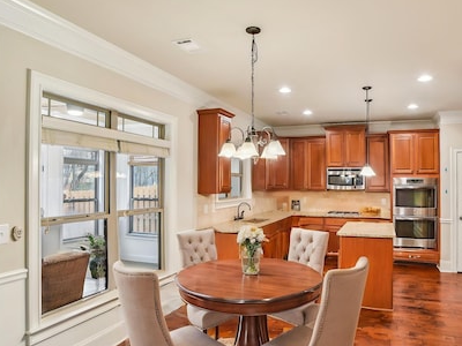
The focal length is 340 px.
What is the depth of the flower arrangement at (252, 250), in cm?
254.1
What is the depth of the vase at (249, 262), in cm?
254.7
